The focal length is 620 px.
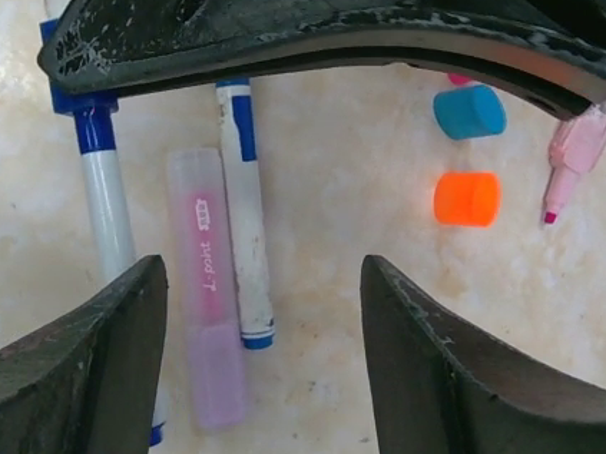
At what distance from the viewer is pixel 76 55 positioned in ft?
0.438

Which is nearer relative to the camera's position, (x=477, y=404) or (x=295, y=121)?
(x=477, y=404)

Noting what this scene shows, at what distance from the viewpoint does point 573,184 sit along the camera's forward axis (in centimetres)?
34.0

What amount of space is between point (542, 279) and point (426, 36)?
0.269m

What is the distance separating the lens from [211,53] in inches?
4.87

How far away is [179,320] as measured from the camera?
0.873 feet

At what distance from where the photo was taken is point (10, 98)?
0.234 metres

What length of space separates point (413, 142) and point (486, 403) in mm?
249

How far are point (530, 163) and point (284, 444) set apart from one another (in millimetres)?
195

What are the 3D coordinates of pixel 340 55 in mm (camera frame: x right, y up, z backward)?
(8, 39, -138)

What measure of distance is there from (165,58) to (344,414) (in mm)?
221

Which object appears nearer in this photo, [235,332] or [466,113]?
[235,332]

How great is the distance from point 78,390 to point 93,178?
0.247ft

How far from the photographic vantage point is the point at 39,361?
8.5 centimetres

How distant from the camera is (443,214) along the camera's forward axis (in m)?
0.311

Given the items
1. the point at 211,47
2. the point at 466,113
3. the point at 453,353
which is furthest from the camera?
the point at 466,113

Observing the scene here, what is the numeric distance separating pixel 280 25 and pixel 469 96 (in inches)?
7.59

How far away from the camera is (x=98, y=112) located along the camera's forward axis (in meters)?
0.145

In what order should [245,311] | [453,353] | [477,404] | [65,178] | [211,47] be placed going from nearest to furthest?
[477,404] < [453,353] < [211,47] < [65,178] < [245,311]

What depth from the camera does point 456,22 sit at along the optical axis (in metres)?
0.102

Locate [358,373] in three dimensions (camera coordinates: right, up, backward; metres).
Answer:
(0.027, -0.070, -0.305)

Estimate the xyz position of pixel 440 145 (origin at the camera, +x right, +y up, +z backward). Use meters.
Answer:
(0.070, 0.042, -0.316)

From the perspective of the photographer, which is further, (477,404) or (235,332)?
(235,332)
